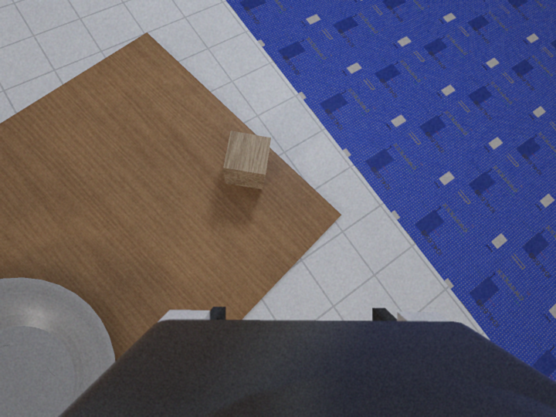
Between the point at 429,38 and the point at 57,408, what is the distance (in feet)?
5.95

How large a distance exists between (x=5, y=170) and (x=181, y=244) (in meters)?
0.16

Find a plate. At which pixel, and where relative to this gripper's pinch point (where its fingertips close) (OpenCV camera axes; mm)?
(47,347), offset (-178, 53, 93)

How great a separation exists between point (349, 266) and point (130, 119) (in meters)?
0.24

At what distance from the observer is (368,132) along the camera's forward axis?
1.32 metres

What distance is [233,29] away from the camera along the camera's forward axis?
347 millimetres

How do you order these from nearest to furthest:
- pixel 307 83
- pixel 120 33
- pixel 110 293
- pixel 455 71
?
pixel 110 293 < pixel 120 33 < pixel 307 83 < pixel 455 71

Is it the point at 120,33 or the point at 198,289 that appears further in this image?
the point at 120,33

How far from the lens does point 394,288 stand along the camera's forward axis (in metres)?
0.28

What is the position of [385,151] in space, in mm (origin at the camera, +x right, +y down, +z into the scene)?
(437, -230, 1298)

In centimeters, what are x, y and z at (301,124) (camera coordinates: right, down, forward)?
(2.4, -8.4, 32.2)

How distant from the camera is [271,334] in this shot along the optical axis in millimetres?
81

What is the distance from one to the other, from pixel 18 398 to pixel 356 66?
4.938ft

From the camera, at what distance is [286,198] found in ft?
0.96

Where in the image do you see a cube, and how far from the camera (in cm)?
(246, 160), 26.3 cm

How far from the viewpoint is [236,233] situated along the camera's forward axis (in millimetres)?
279

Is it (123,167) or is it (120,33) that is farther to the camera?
(120,33)

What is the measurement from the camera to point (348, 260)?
28.6cm

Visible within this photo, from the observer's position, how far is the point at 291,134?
317 millimetres
